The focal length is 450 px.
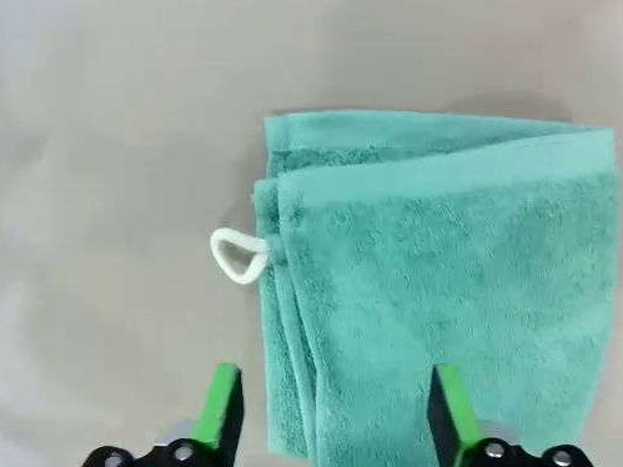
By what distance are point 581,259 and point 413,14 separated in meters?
0.142

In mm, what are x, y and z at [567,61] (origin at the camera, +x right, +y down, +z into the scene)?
(130, -90, 195)

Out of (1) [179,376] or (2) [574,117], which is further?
(1) [179,376]

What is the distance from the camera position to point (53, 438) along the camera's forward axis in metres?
0.255

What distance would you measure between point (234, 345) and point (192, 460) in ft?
0.439

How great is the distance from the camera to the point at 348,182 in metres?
0.193

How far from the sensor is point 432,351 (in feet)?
0.678

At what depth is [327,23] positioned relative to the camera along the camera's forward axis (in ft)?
0.657

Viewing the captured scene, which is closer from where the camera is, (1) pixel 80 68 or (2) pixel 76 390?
(1) pixel 80 68

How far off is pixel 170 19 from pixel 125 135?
0.063 m

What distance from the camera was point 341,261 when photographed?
197 mm

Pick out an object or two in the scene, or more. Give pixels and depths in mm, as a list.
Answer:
- towel (450, 287): 195 mm

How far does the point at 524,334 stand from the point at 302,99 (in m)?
0.157

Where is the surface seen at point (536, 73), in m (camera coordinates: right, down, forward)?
(0.111, -0.082, 0.197)

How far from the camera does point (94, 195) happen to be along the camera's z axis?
0.222 metres

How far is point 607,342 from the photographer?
203 millimetres

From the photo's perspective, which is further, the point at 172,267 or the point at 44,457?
the point at 44,457

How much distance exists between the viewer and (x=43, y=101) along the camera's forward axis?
0.702ft
